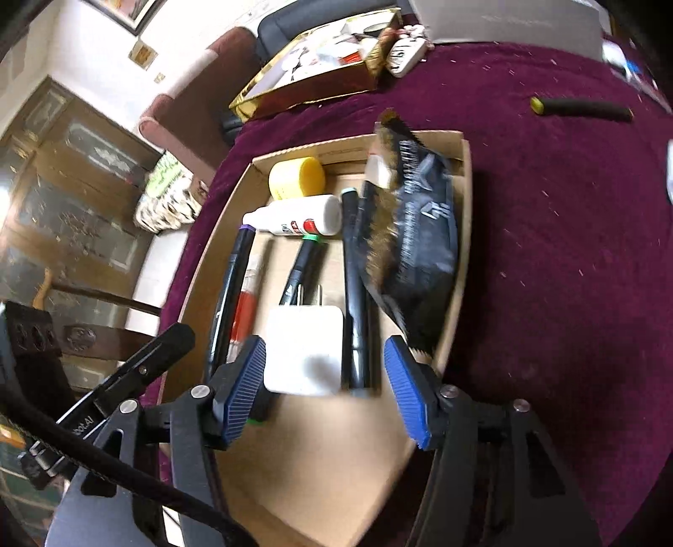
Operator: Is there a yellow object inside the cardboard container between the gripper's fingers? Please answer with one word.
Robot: Yes
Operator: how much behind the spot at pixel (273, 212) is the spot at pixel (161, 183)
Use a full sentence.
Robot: The difference in camera distance, the spot at pixel (161, 183) minus the spot at pixel (273, 212), is 153.7 centimeters.
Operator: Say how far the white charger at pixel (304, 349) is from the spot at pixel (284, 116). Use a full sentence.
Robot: Going straight from the white charger at pixel (304, 349) to the spot at pixel (284, 116) covers 31.4 centimeters.
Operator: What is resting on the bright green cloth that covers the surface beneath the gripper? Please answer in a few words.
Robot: The cloth is dark purple, not green.
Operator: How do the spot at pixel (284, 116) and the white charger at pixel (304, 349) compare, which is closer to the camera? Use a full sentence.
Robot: Comparing the spot at pixel (284, 116) with the white charger at pixel (304, 349), the nearer to the camera is the white charger at pixel (304, 349).
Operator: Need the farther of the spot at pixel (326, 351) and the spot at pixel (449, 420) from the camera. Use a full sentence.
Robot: Out of the spot at pixel (326, 351) and the spot at pixel (449, 420), the one further from the camera is the spot at pixel (326, 351).
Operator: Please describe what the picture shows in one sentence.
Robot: A black gripper with blue finger pads is positioned over a cardboard container holding pens or markers, a white bottle, a white square object and a dark crumpled packet, in a furnished room.
